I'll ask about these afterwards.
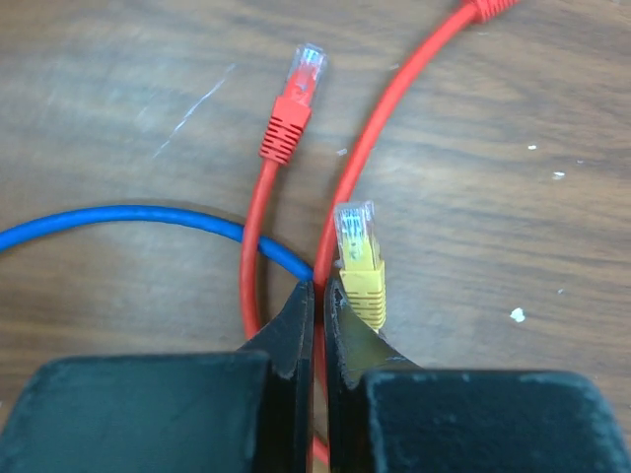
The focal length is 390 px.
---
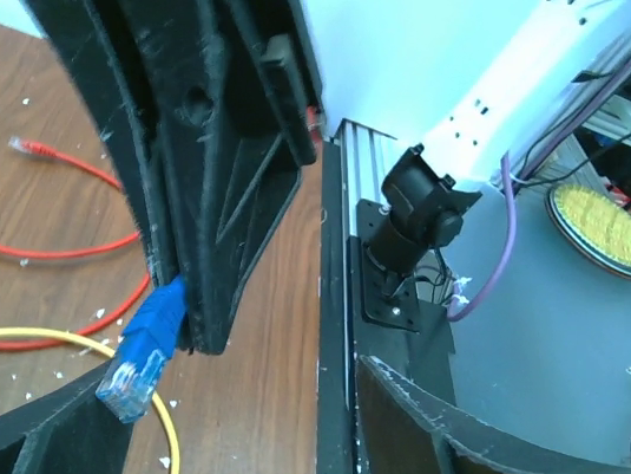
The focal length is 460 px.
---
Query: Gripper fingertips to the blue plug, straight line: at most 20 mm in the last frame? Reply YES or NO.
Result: NO
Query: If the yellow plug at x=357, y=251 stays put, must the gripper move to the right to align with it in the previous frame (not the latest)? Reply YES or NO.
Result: YES
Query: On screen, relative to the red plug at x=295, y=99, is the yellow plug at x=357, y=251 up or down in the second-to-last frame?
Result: down
